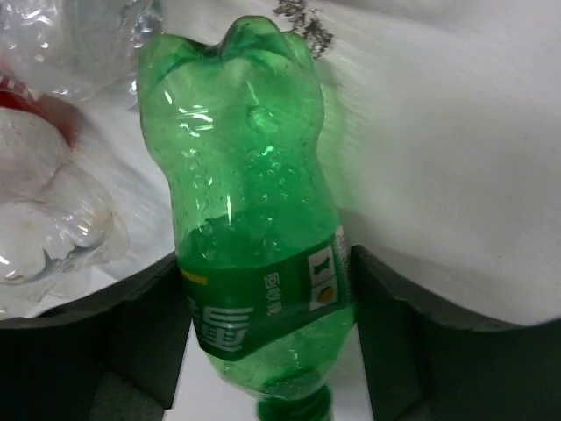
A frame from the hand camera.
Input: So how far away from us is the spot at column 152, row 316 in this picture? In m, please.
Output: 0.095 m
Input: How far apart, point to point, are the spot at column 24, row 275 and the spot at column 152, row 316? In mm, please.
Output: 66 mm
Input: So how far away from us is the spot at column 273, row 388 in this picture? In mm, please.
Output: 120 mm
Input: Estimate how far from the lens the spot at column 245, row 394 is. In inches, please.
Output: 7.0 in
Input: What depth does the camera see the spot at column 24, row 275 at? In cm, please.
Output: 12.5 cm
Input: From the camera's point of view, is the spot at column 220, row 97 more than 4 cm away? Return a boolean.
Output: true
